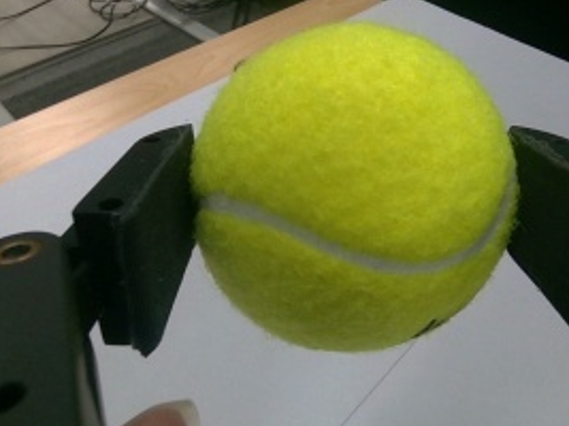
Question: Which sits in front relative to the camera, the spot at pixel (197,39) or the white counter located at (508,367)? Reply in plain English.
Answer: The white counter located at (508,367) is nearer the lens.

Question: Give me the range from the camera to the spot at pixel (120,288). Reply in plain English.
Answer: The depth is 7.8 cm.

Question: Is it the spot at pixel (521,329) or the spot at pixel (58,15) that's farther from the camera? Reply in plain English.
Answer: The spot at pixel (58,15) is further.

Question: At what distance from the camera does the spot at pixel (469,341) appear? Reply in plain English.
Answer: About 27.6 cm from the camera.

Question: Please estimate how far the spot at pixel (197,39) lies from the white counter located at (508,367). Reply in plain English.
Answer: They're about 183.7 cm apart.

